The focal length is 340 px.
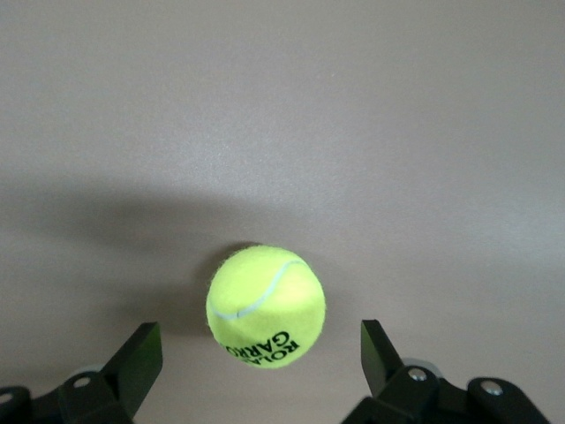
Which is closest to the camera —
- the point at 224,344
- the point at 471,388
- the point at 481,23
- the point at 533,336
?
the point at 471,388

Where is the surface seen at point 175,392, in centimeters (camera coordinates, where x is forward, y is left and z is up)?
(21.4, 6.9, -11.3)

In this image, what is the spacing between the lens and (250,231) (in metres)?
0.219

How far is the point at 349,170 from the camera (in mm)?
230

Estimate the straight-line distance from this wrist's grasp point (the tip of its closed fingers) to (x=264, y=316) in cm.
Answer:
1.2

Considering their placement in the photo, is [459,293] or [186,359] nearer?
[186,359]

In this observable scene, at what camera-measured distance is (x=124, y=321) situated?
0.207 metres

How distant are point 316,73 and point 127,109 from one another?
0.392 feet

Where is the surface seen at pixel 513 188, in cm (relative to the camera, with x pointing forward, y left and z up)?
(25.7, -17.3, 1.9)

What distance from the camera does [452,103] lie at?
0.243 meters

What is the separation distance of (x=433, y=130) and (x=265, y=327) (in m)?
0.178

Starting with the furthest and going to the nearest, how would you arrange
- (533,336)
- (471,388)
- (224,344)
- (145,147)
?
(533,336) > (145,147) > (224,344) > (471,388)

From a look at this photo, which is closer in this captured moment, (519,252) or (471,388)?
(471,388)

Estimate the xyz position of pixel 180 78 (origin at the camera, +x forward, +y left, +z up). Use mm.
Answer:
(206, 63, 82)

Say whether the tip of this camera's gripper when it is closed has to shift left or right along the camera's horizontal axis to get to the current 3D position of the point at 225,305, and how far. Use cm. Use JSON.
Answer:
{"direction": "left", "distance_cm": 2.0}

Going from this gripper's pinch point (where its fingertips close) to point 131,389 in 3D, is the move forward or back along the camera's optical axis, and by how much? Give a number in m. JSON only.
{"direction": "back", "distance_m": 0.045}

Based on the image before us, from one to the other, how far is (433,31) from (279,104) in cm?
12.4

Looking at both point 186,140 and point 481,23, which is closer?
point 186,140

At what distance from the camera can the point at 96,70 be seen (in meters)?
0.196

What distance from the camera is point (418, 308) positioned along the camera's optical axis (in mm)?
246

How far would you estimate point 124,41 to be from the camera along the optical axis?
0.198 meters

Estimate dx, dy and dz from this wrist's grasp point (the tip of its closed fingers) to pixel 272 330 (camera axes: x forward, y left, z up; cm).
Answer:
(1.0, -0.5, 0.0)

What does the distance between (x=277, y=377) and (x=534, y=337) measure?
0.207 m

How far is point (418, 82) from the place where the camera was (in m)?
0.237

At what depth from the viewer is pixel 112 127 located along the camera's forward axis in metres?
0.200

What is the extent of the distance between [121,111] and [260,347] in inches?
6.14

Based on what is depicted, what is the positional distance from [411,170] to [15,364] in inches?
10.80
